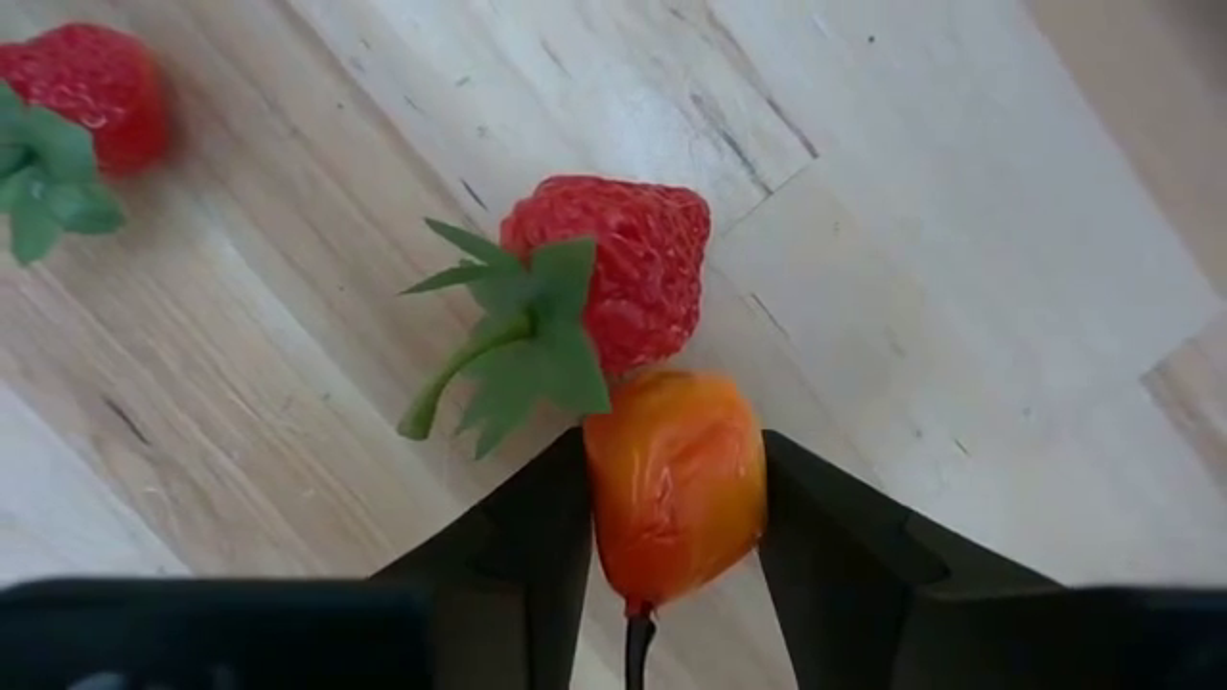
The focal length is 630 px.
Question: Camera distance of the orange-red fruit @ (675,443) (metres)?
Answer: Looks like 0.088 metres.

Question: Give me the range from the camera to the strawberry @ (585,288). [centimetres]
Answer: That's 8.2 centimetres.

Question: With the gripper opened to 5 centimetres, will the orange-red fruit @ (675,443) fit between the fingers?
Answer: yes

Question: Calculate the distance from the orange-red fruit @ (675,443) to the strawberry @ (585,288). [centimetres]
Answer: Approximately 2.5 centimetres.

